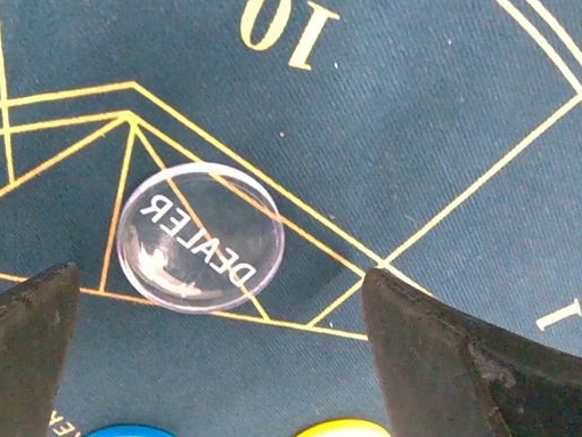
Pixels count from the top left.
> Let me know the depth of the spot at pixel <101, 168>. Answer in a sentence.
I'd estimate 13.2 cm.
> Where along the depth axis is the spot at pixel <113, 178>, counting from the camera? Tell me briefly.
Depth: 13.4 cm.
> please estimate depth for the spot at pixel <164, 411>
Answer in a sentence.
The depth is 18.4 cm.
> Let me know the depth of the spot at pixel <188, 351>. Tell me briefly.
About 17.1 cm from the camera.
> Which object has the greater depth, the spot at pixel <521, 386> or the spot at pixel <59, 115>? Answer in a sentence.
The more distant is the spot at pixel <59, 115>.
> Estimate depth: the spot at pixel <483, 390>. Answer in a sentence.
That's 8.5 cm.
